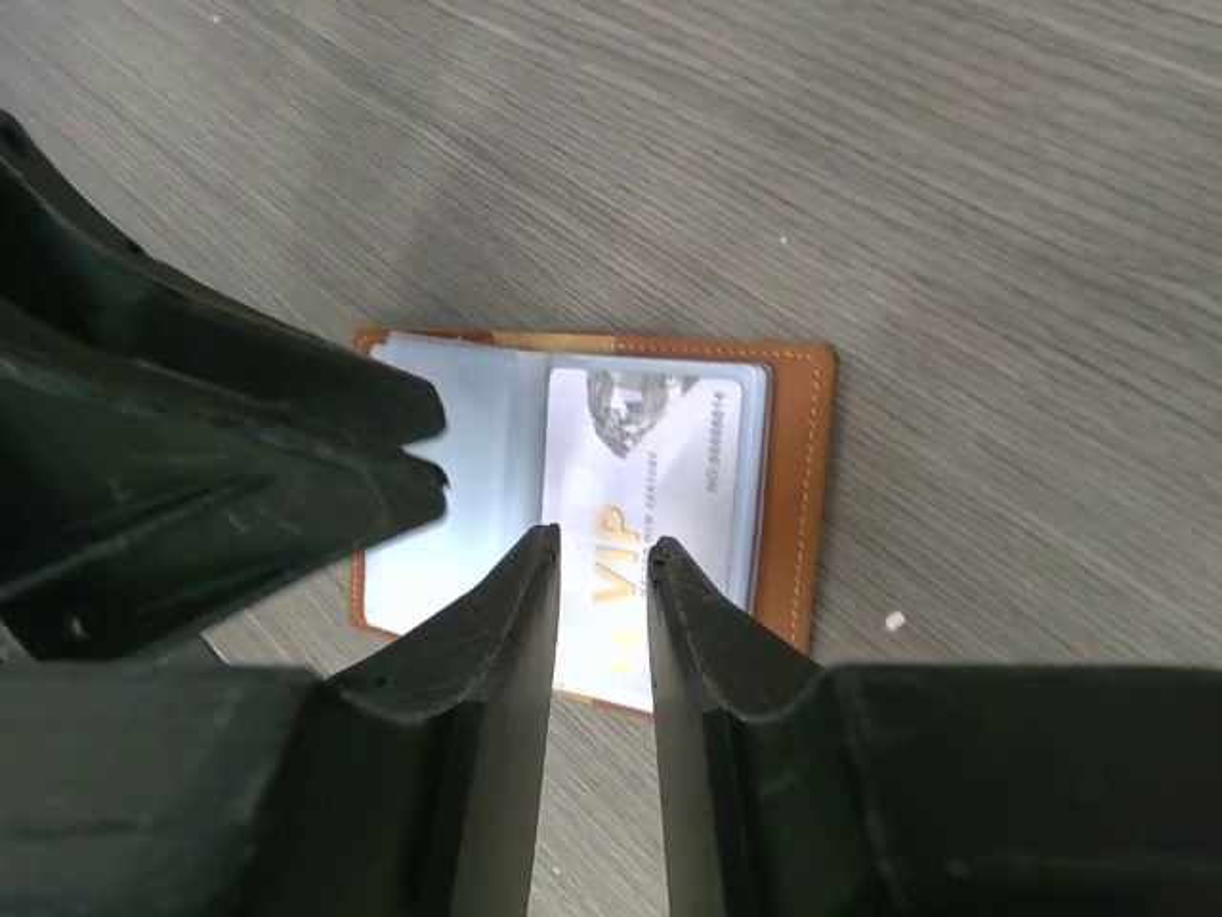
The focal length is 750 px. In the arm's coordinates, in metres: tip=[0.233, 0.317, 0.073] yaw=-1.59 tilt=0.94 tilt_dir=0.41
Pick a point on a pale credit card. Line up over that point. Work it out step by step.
Pale credit card: pixel (642, 453)
Where the gripper would land: (691, 522)
Error right in the image ≈ -0.014 m
Error up in the image ≈ 0.018 m
Image right, in the arm's axes = (cos(yaw), sin(yaw)) = (cos(-1.59), sin(-1.59)) = (-0.019, -1.000)
Image up, in the arm's axes = (-sin(yaw), cos(yaw)) = (1.000, -0.019)
Move = error right × image right + error up × image up = -0.014 × (-0.019, -1.000) + 0.018 × (1.000, -0.019) = (0.018, 0.014) m
Goal = tip + move = (0.233, 0.317) + (0.018, 0.014) = (0.251, 0.331) m
Length of the move = √(0.018² + 0.014²) = 0.023 m
Already lined up (within 0.02 m)? 0.023 ≥ 0.02, so no
